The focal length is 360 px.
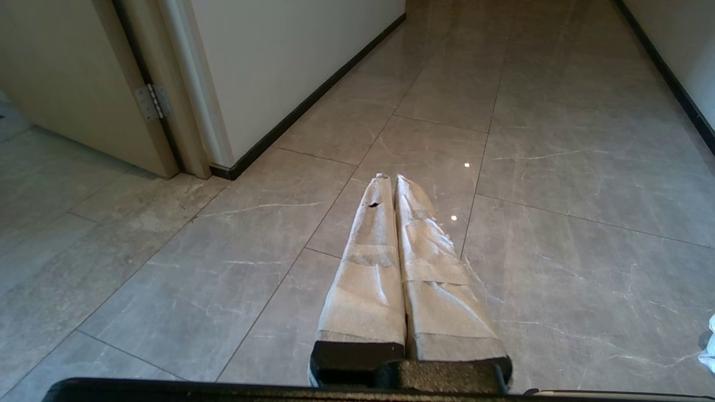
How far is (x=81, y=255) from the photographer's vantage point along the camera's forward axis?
97.3cm

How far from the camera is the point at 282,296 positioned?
0.880 metres

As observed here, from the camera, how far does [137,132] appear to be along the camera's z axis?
1120 mm

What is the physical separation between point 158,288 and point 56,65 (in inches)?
31.50

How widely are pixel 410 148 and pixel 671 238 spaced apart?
0.837 m

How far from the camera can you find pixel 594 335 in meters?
0.802

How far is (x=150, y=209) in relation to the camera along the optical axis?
43.95 inches

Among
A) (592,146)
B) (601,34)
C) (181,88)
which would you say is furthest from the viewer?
(601,34)

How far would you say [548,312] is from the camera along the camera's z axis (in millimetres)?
845

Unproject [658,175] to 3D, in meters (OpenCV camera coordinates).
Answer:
(1.054, -0.111, 1.255)

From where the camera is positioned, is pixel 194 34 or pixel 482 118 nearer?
pixel 194 34

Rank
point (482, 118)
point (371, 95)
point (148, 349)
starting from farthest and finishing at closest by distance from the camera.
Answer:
1. point (371, 95)
2. point (482, 118)
3. point (148, 349)

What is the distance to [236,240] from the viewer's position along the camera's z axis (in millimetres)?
1018

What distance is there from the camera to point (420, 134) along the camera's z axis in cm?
145.2

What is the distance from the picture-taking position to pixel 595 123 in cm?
153.5

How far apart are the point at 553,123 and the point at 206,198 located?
55.21 inches

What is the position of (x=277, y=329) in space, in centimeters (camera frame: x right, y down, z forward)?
(-17.7, 27.5, 81.5)

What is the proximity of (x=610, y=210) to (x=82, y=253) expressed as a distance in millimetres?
1538

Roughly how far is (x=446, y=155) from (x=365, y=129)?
352mm

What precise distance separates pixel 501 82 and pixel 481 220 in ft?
3.540

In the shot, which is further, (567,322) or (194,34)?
(194,34)

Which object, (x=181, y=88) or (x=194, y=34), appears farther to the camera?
(x=181, y=88)

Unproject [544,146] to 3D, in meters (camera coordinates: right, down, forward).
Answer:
(0.724, -0.235, 1.394)
